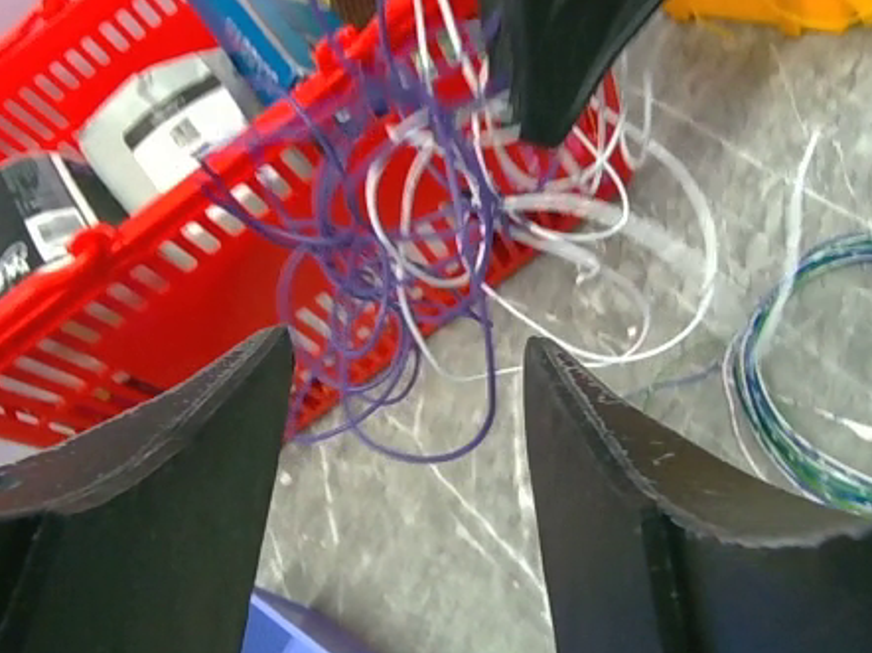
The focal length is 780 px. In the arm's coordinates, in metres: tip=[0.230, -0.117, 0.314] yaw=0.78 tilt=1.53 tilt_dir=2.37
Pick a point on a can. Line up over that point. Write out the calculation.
Can: pixel (18, 216)
Spot straight below the gripper: (717, 647)
Error right in the image ≈ -0.274 m
Error up in the image ≈ 0.185 m
Image right, in the arm's axes = (cos(yaw), sin(yaw)) = (cos(0.78), sin(0.78)) = (0.711, 0.703)
Image up, in the arm's axes = (-sin(yaw), cos(yaw)) = (-0.703, 0.711)
Move = error right × image right + error up × image up = -0.274 × (0.711, 0.703) + 0.185 × (-0.703, 0.711) = (-0.325, -0.061) m
Goal = tip + move = (0.230, -0.117) + (-0.325, -0.061) = (-0.095, -0.178) m
Distance to move = √((-0.325)² + (-0.061)²) = 0.331 m
Already lined up (within 0.02 m)? 0.331 ≥ 0.02, so no
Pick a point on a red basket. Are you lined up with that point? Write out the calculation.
Red basket: pixel (164, 290)
Spot straight below the gripper: (717, 647)
Error right in the image ≈ -0.213 m
Error up in the image ≈ 0.152 m
Image right, in the arm's axes = (cos(yaw), sin(yaw)) = (cos(0.78), sin(0.78)) = (0.711, 0.703)
Image up, in the arm's axes = (-sin(yaw), cos(yaw)) = (-0.703, 0.711)
Move = error right × image right + error up × image up = -0.213 × (0.711, 0.703) + 0.152 × (-0.703, 0.711) = (-0.258, -0.042) m
Goal = tip + move = (0.230, -0.117) + (-0.258, -0.042) = (-0.028, -0.159) m
Distance to move = √((-0.258)² + (-0.042)²) = 0.261 m
Lined up (within 0.02 m)? 0.261 ≥ 0.02, so no
